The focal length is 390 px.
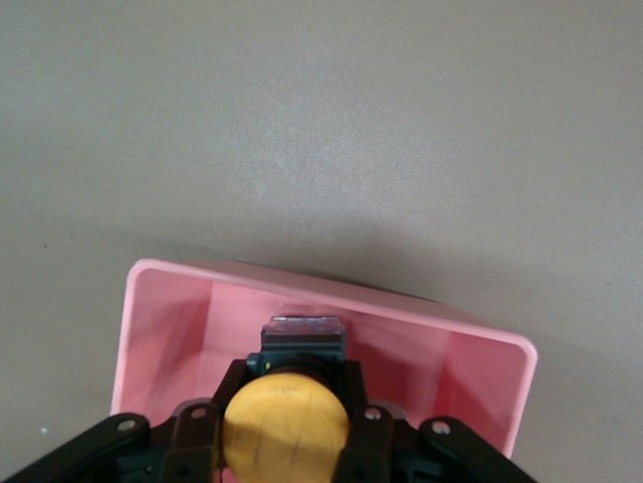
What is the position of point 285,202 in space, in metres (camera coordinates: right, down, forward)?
(-0.020, -0.021, 0.203)

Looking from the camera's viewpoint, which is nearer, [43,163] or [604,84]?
[604,84]

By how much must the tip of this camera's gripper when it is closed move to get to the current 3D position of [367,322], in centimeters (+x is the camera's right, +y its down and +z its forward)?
(3.3, -1.8, 4.0)

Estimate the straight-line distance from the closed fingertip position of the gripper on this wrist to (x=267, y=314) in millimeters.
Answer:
51

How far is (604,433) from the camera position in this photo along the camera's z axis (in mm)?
203

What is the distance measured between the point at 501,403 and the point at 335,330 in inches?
2.81

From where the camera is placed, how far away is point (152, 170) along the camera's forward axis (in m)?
0.206

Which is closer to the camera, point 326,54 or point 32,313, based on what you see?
point 326,54

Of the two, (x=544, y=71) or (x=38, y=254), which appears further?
(x=38, y=254)

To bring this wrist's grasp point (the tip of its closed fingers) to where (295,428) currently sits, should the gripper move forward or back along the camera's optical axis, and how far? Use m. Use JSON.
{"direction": "back", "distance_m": 0.049}

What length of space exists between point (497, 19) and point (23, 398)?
0.327 meters

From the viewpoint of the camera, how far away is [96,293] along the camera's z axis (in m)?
0.213

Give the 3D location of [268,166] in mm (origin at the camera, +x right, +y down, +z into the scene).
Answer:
(-29, -40, 202)

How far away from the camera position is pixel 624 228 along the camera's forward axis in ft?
0.635

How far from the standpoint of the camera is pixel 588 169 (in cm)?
19.2

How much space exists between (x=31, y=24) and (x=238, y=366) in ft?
0.686

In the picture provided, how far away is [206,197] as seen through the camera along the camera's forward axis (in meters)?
0.205

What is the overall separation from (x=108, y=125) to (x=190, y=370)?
0.136m

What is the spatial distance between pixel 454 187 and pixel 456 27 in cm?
7.9

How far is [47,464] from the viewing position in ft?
0.311

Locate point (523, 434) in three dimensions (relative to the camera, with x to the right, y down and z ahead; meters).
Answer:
(0.106, 0.102, 0.205)

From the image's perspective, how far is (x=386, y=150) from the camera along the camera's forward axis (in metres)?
0.197

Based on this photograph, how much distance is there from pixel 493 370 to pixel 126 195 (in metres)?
0.197

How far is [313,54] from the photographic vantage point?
7.71 inches

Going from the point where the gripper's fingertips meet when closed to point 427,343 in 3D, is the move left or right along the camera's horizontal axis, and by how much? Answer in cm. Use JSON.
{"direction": "right", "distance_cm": 6.5}
